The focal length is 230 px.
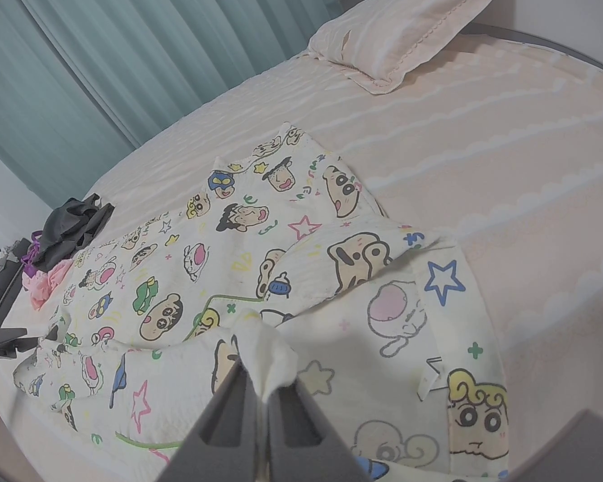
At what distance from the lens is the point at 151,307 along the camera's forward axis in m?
0.20

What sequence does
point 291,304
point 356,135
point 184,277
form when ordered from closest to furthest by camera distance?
point 291,304 < point 184,277 < point 356,135

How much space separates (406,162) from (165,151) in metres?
0.77

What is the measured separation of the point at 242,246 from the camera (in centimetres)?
22.1

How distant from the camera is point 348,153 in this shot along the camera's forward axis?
261 millimetres

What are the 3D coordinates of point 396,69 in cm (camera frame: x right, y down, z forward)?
(17.6, -29.0, 34.2)

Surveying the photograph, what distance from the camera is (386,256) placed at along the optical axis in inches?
5.45

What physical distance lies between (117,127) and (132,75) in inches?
16.79

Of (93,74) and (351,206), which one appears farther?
(93,74)

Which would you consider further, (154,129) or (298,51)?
(154,129)

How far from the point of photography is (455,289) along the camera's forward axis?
0.12 meters

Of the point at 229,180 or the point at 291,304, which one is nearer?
the point at 291,304

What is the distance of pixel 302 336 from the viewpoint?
146 millimetres

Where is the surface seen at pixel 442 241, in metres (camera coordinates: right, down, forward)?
(0.084, 0.001, 0.131)

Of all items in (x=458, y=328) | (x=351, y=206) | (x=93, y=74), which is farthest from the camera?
(x=93, y=74)

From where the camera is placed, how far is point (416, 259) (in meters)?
0.14

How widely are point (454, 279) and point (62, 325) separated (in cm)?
48.0

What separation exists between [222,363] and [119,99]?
188.8cm

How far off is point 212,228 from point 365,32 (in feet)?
1.53

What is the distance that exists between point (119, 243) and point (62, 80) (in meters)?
1.85

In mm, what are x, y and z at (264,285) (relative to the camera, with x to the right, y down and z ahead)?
(-29, 35, 185)

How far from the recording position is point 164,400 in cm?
9.0

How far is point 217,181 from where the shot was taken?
293 millimetres
